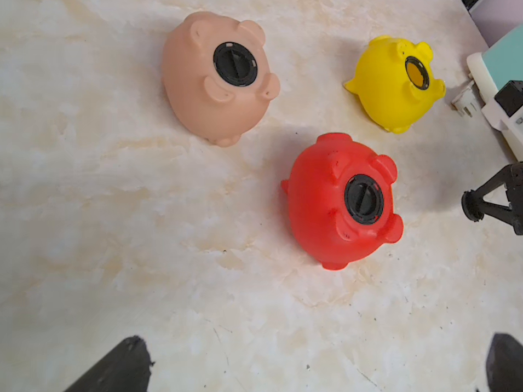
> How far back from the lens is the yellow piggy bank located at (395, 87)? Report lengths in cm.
45.7
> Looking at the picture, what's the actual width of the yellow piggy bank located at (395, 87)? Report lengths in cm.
11.4
